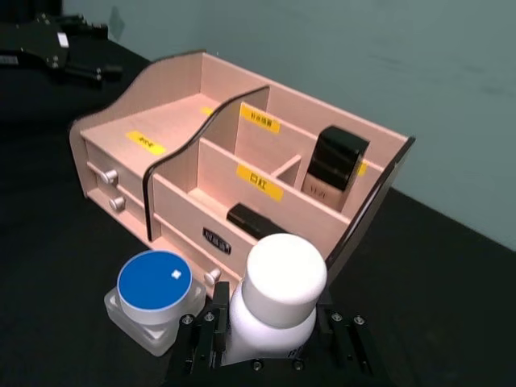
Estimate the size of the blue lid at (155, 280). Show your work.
Actual size ~ 5.3 cm
Endpoints: (118, 280), (191, 280)
Size in pixels = 191 - 118 = 73 px
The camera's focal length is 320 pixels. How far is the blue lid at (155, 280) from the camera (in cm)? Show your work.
Depth = focal length * actual size / size in pixels = 320 * 5.3 / 73 = 23.2 cm
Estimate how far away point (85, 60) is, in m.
0.675
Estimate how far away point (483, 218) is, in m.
0.433
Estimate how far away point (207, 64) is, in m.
0.401
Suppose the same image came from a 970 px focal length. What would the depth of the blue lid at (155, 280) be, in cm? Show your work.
Depth = focal length * actual size / size in pixels = 970 * 5.3 / 73 = 70.4 cm
